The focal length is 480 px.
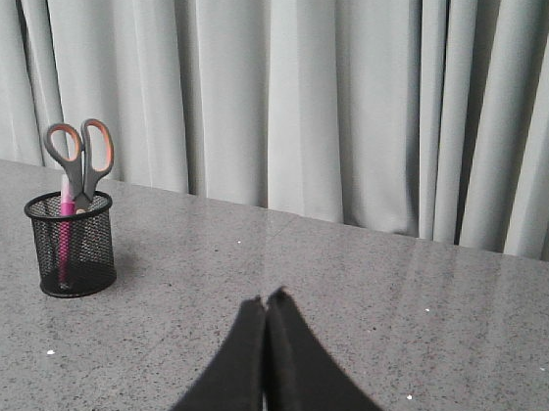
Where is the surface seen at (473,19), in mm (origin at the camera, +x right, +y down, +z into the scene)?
(254, -239, 622)

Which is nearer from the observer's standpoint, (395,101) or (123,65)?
(395,101)

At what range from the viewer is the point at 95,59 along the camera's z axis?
83.8 centimetres

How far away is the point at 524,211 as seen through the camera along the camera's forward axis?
25.91 inches

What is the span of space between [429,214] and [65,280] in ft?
1.634

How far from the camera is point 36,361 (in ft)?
1.400

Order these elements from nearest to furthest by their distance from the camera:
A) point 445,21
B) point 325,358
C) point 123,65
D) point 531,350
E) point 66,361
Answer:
point 325,358
point 66,361
point 531,350
point 445,21
point 123,65

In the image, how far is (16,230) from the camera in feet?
2.248

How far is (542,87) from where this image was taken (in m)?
0.608

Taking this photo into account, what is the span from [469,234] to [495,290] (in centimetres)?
15.1

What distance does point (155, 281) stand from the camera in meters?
0.564

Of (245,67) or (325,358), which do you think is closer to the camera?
(325,358)

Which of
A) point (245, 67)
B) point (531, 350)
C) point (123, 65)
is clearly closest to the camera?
point (531, 350)

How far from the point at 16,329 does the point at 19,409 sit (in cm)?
11.6

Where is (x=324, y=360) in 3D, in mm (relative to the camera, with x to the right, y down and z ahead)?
(9, 27, 83)

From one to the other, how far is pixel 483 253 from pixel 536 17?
306 mm

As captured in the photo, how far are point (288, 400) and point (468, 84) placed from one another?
66.0 cm

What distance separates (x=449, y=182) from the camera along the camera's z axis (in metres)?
0.687

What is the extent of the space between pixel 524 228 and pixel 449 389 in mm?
343

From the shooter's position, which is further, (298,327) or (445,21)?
(445,21)

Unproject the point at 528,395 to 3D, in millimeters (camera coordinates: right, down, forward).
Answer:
(211, 158, 405)

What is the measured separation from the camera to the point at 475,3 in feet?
2.027

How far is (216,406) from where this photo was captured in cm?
7.0
